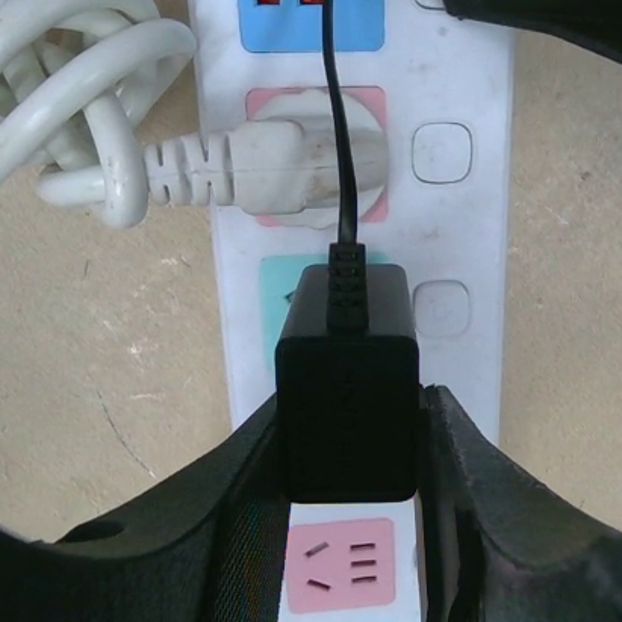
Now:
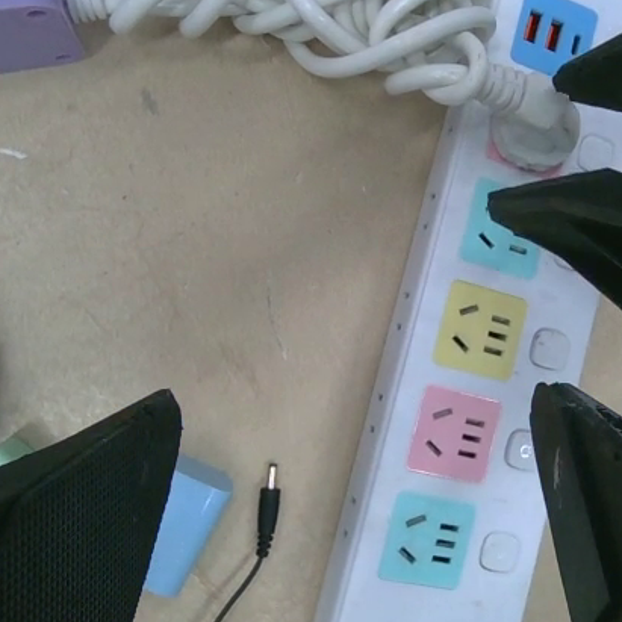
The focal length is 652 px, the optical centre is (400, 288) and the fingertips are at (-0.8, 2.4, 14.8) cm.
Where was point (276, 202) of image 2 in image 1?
[70, 307]
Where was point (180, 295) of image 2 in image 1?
[5, 441]
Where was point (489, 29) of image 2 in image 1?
[150, 58]
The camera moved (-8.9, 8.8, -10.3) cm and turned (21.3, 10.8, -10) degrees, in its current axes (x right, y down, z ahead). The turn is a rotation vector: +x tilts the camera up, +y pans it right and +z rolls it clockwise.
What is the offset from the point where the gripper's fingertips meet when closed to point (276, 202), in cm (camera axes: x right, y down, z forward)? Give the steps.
Match in image 1: (70, 307)
Lens distortion: small
Corrected for the turn = (70, 307) rotated by (-21.3, -10.8, 10) degrees = (-158, 498)
Parallax in x = -158 - 276 = -434 px
Pixels from centre = -158 - 400 = -558 px
Depth = (focal length × move right - pixels from centre × move ahead) / parallax = (652 × (-8.9) - (-558) × (-10.3)) / (-434) = (-5802.8 - 5747.4) / (-434) = -11550.2 / (-434) = 26.6 cm
Right of the camera = (x - centre x) × depth / focal length = (276 - 400) × 26.6 / 652 = -5.1 cm
Down from the camera = (y - centre y) × depth / focal length = (202 - 288) × 26.6 / 652 = -3.5 cm
Offset = (right, down, depth) - fingertips = (-5.1, -3.5, 26.6) - (-0.8, 2.4, 14.8) = (-4.3, -5.9, 11.8) cm
Between the fingers? no
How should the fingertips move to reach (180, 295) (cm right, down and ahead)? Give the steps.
Match in image 1: (5, 441)
Lens distortion: small
Corrected for the turn = (5, 441) rotated by (-21.3, -10.8, 10) degrees = (-337, 674)
Parallax in x = -337 - 180 = -517 px
Pixels from centre = -337 - 400 = -737 px
Depth = (focal length × move right - pixels from centre × move ahead) / parallax = (652 × (-8.9) - (-737) × (-10.3)) / (-517) = (-5802.8 - 7591.1) / (-517) = -13393.9 / (-517) = 25.9 cm
Right of the camera = (x - centre x) × depth / focal length = (180 - 400) × 25.9 / 652 = -8.7 cm
Down from the camera = (y - centre y) × depth / focal length = (295 - 288) × 25.9 / 652 = 0.3 cm
Offset = (right, down, depth) - fingertips = (-8.7, 0.3, 25.9) - (-0.8, 2.4, 14.8) = (-7.9, -2.1, 11.1) cm
Between the fingers? no
